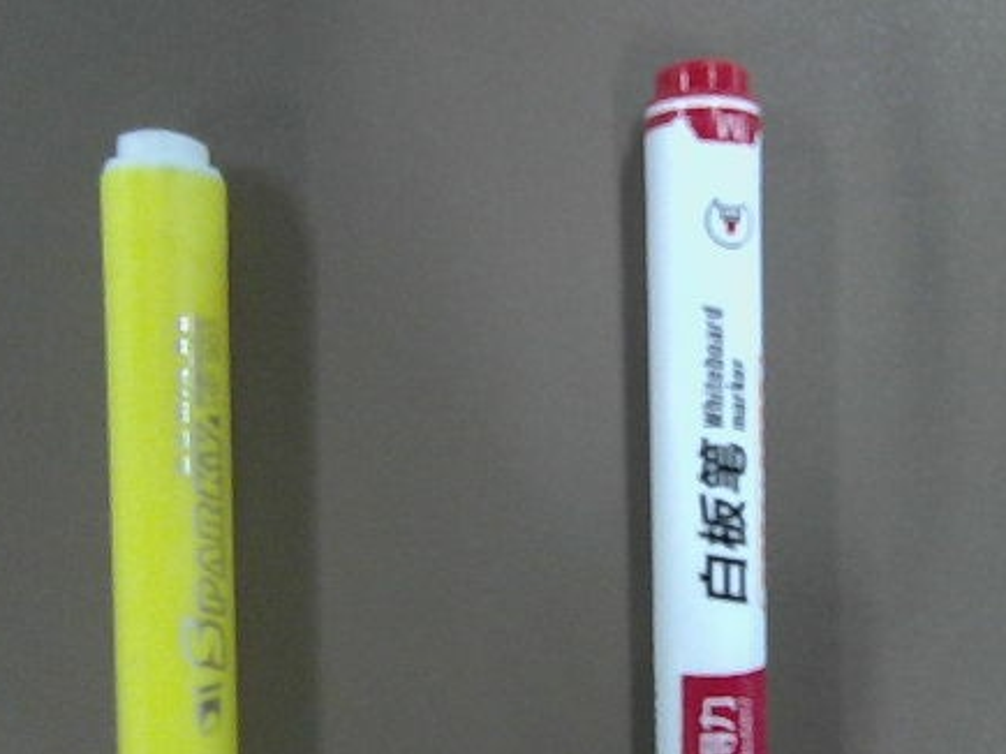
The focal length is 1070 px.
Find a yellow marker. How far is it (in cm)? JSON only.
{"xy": [160, 183], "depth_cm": 14.2}
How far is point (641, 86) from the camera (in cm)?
15.5
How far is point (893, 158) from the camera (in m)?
0.16
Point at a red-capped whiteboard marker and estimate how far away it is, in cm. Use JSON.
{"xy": [706, 301], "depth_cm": 13.8}
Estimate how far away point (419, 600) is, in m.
0.16
